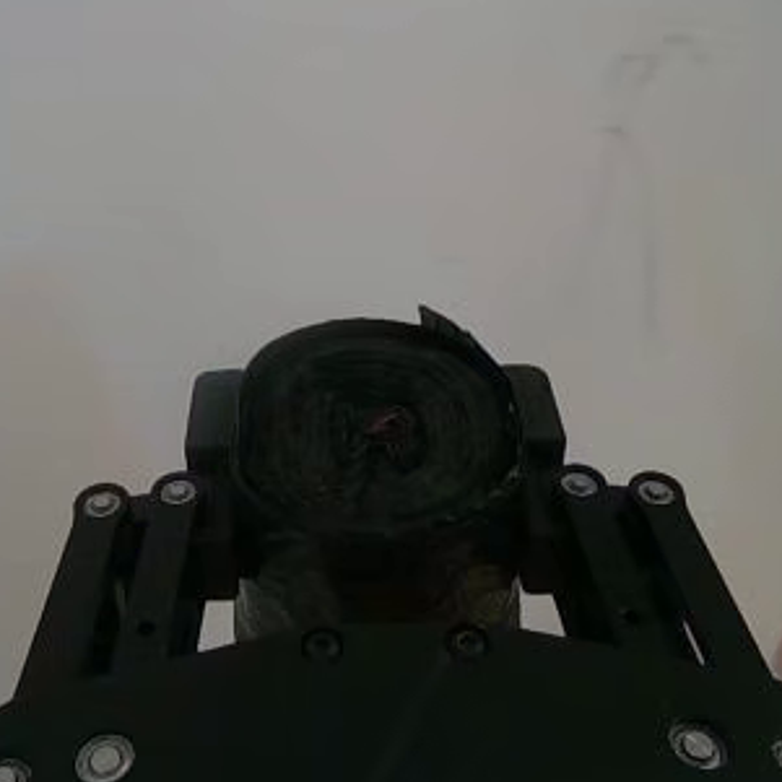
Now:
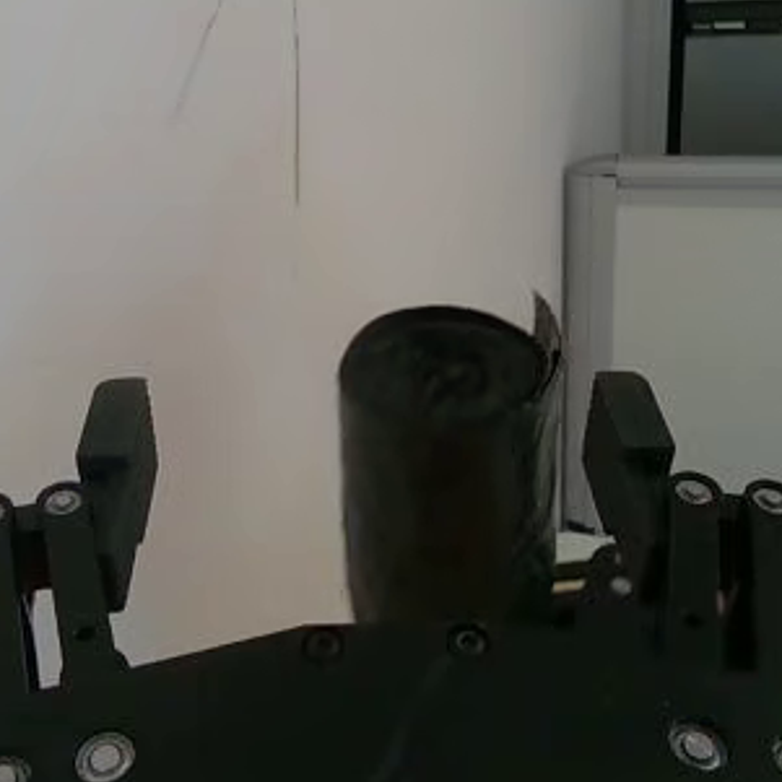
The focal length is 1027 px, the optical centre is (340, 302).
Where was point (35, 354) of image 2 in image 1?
hidden
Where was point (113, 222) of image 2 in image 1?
hidden
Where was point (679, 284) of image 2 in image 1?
out of view
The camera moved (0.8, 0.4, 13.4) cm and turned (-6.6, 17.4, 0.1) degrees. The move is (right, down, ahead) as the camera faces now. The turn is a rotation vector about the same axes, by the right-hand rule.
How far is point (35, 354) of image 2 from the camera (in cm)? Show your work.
Match in image 1: hidden, so can't triangulate
Depth by eye ~ 24.1 cm
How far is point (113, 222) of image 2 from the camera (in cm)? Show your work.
Match in image 1: hidden, so can't triangulate
Depth by eye ~ 25.9 cm
